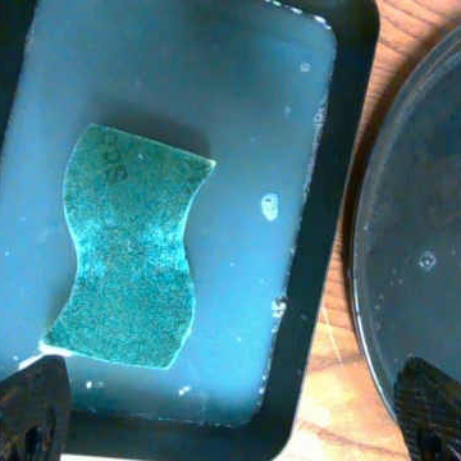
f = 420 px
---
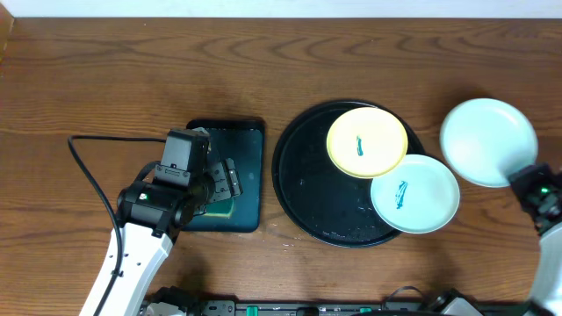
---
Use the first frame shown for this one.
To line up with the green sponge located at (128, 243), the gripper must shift left.
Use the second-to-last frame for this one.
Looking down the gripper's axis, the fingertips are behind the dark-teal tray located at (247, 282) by 5.5 inches.
